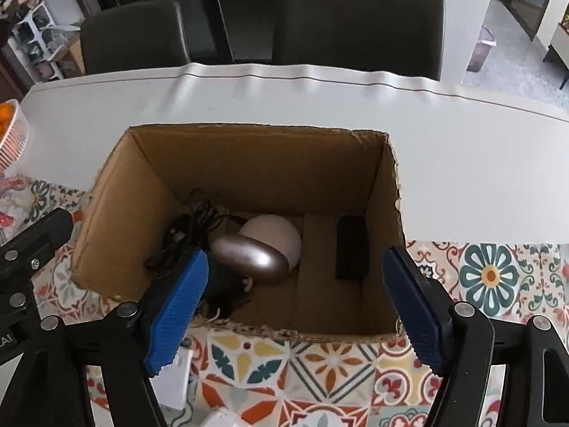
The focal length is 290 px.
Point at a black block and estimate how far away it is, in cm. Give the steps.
Location: (351, 246)
Endpoints: (351, 281), (353, 215)
Size in the image = √((353 - 351)² + (281 - 215)²) = 66 px
Real size ≈ 7.2 cm
Depth = focal length × real size / size in the image = 290 × 7.2 / 66 = 31.6 cm
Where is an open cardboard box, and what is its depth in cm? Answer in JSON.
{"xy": [139, 198], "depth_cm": 27.0}
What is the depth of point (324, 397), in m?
0.238
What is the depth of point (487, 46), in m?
1.375
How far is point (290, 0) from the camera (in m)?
0.575
